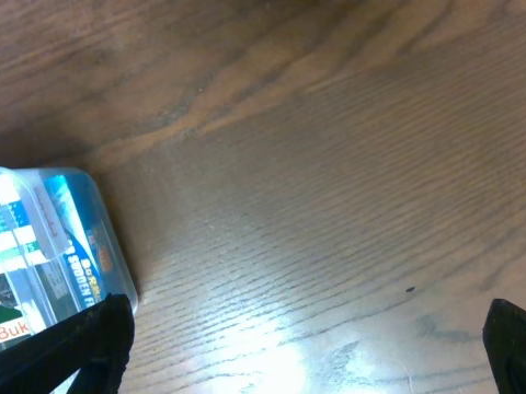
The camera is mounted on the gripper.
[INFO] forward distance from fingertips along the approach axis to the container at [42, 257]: 8.9 centimeters
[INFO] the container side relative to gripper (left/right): left
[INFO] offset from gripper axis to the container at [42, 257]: left: 14.7 centimeters, then down: 4.1 centimeters
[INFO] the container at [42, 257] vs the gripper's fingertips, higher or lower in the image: higher
